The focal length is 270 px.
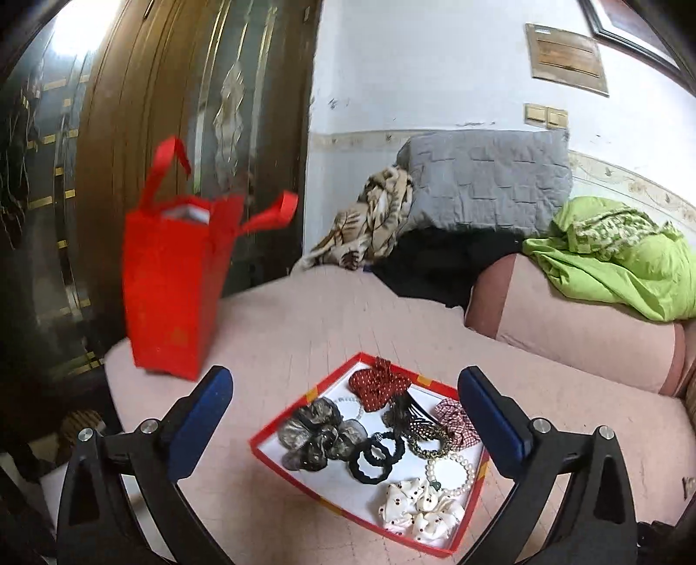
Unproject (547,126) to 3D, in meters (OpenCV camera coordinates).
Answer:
(0.690, -0.564, 0.588)

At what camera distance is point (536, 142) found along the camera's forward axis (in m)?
0.56

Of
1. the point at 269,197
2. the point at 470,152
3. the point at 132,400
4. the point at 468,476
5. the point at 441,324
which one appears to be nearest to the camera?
the point at 468,476

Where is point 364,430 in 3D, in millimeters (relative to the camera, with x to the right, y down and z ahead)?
(23, 170, 295)

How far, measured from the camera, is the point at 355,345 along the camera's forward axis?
0.54 meters

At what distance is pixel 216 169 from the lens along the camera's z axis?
849 millimetres

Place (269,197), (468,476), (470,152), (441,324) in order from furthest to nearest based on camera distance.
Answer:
(269,197), (470,152), (441,324), (468,476)

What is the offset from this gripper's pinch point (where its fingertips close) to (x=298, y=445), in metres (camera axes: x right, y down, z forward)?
(-0.054, 0.139, 0.131)

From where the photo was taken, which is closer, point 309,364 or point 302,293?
point 309,364

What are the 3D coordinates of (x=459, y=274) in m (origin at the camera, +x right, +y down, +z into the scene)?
(0.324, -0.046, 0.717)

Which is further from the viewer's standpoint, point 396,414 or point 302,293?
point 302,293

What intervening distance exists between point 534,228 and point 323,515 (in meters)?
0.84

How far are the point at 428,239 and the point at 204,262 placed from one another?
66.5 centimetres

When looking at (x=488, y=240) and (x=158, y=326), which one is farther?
(x=488, y=240)

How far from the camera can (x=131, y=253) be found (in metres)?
0.26

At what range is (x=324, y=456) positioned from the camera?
25.1 centimetres

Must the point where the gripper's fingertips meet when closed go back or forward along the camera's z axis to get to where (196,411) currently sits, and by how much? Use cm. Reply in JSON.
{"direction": "back", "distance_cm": 5.6}

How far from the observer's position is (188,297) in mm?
308

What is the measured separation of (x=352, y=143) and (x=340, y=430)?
3.770 feet

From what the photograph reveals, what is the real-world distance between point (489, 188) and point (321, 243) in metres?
0.59

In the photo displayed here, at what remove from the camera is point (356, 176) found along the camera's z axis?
112.2cm

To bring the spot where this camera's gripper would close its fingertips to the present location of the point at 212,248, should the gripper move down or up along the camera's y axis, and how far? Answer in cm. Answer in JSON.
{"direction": "up", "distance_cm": 9.2}

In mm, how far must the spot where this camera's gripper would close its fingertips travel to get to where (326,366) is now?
348

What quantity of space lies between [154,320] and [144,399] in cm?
14.0

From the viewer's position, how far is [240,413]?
1.089 ft

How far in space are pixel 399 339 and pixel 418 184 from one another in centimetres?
51.7

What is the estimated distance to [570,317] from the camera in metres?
0.50
